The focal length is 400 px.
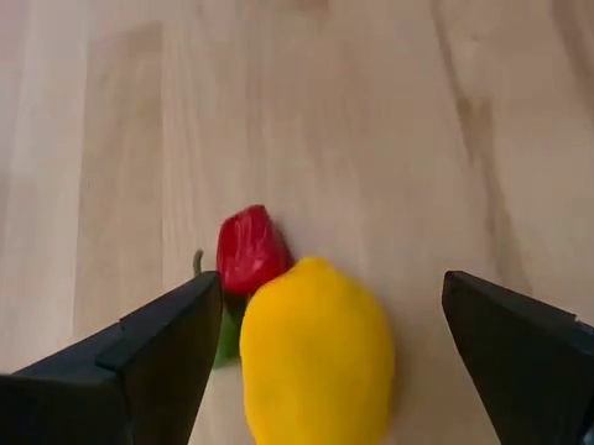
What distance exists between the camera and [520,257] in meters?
0.149

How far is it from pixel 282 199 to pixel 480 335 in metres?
0.108

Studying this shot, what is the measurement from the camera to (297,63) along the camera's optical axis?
0.641 feet

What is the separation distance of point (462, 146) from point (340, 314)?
0.093 m

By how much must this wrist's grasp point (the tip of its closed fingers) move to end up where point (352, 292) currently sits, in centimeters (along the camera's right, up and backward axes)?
(0.7, -0.2, -1.6)

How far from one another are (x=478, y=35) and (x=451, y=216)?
85mm

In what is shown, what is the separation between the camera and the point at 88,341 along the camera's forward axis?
0.068 m

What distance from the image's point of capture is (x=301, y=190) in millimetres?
177

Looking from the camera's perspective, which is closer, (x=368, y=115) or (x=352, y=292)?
(x=352, y=292)

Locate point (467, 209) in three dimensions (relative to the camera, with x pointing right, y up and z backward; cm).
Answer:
(6.7, 0.5, -15.8)

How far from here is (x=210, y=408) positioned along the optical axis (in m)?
0.160

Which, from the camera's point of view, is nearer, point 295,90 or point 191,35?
point 295,90

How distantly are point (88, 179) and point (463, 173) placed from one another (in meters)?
0.181

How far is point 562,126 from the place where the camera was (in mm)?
158

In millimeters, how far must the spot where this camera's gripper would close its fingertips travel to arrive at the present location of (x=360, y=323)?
16

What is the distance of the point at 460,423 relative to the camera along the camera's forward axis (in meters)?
0.139

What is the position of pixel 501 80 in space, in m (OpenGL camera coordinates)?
(0.087, 0.060, -0.169)

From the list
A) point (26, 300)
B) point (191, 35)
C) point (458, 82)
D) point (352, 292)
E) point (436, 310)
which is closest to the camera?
point (352, 292)

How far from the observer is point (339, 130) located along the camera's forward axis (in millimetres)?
180

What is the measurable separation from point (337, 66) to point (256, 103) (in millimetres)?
42

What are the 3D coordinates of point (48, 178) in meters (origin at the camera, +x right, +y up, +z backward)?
(-0.132, 0.023, -0.213)

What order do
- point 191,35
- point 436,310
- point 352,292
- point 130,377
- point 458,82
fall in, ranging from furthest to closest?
point 191,35 → point 458,82 → point 436,310 → point 352,292 → point 130,377

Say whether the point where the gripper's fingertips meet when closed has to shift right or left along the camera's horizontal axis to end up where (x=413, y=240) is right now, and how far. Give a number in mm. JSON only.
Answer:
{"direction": "right", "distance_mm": 36}

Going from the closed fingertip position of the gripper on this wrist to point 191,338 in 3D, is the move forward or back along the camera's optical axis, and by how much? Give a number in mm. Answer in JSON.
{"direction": "back", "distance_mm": 25}

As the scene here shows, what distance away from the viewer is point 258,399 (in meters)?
0.115

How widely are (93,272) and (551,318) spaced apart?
0.186m
